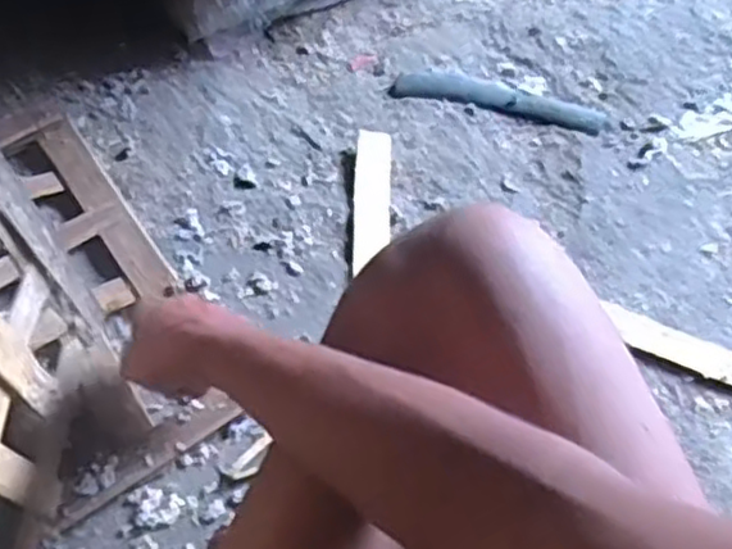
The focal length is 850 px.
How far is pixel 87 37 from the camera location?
835mm

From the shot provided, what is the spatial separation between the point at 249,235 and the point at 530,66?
338 millimetres

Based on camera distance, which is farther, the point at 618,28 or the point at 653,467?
the point at 618,28

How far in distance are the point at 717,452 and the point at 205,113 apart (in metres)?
0.512

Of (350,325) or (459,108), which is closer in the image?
(350,325)

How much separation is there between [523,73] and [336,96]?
0.608 ft

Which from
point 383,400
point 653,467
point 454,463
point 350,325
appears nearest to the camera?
point 454,463

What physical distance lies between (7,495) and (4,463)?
0.85 inches

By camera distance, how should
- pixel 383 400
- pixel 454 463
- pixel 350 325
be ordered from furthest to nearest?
pixel 350 325 → pixel 383 400 → pixel 454 463

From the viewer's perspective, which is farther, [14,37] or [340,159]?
[14,37]

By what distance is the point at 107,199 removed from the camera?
0.711 m

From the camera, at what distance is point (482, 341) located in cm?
42.9

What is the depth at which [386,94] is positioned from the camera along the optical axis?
0.810m

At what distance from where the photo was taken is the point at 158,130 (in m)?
0.768

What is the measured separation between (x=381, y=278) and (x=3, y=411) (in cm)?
23.6

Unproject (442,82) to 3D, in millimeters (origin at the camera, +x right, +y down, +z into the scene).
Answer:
(73, -182, 813)

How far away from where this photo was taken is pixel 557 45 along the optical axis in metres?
0.854

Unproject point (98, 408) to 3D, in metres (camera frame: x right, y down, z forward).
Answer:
(-0.198, 0.099, 0.626)

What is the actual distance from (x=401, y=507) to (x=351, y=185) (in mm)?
427

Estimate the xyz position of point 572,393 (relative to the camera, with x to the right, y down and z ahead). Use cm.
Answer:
(10.0, 5.8, 41.7)

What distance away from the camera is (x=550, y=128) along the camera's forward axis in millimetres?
794

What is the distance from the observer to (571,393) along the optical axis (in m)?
0.417

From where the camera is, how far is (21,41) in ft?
2.763
